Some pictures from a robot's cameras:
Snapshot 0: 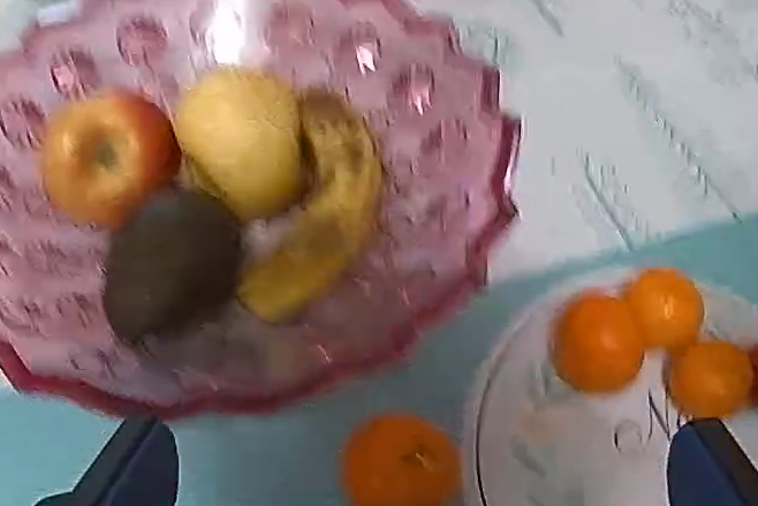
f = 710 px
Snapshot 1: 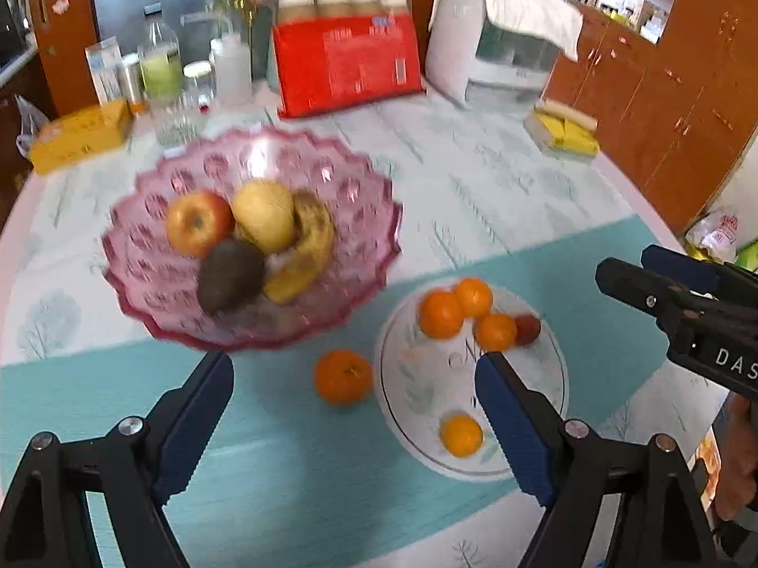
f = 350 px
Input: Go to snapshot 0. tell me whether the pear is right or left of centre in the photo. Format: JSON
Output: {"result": "left"}
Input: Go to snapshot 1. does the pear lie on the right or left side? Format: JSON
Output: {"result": "left"}
